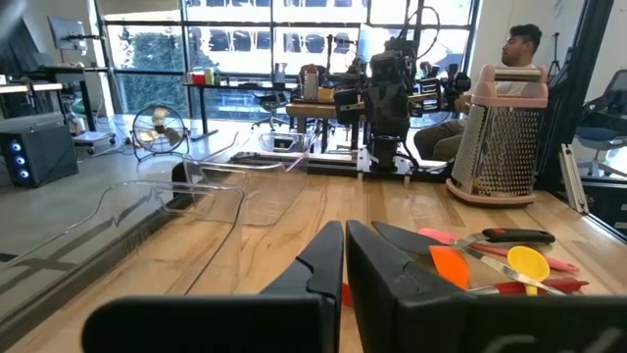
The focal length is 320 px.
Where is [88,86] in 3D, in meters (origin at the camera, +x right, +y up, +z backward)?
(-3.226, 1.322, -4.461)

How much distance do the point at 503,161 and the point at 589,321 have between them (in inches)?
25.76

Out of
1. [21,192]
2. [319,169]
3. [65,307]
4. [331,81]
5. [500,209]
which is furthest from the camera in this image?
[21,192]

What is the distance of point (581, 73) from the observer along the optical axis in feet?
2.060

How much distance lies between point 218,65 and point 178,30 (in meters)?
0.686

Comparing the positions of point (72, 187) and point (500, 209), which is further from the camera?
point (72, 187)

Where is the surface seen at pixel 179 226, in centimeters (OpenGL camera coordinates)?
(-21.8, -7.6, -50.8)

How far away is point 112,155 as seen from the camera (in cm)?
409.5

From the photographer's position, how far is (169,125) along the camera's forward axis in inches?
158.13

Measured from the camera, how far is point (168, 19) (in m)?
4.228

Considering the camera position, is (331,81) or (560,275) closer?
(560,275)

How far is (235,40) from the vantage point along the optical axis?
421.9 cm

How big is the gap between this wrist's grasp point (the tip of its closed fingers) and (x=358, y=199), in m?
0.531

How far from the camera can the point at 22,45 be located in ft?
11.860

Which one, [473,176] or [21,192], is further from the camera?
[21,192]

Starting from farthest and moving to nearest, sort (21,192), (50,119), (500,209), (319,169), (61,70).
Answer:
1. (61,70)
2. (50,119)
3. (21,192)
4. (319,169)
5. (500,209)

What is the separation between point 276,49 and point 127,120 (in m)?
2.418

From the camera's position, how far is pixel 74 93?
13.340ft

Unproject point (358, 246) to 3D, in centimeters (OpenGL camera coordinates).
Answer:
(1.1, -1.8, -8.4)

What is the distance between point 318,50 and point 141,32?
8.074 ft

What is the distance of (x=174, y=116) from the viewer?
13.266 ft

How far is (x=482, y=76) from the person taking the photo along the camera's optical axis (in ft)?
1.893

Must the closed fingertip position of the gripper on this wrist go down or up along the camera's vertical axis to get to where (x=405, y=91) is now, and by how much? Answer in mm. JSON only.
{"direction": "up", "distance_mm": 173}

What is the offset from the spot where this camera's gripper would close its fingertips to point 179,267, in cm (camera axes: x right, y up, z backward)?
(-18.6, -9.4, -30.0)

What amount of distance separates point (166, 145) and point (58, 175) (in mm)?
1137

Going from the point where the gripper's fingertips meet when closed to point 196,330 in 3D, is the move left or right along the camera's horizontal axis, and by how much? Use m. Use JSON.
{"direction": "left", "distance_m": 0.024}

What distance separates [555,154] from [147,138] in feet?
14.040
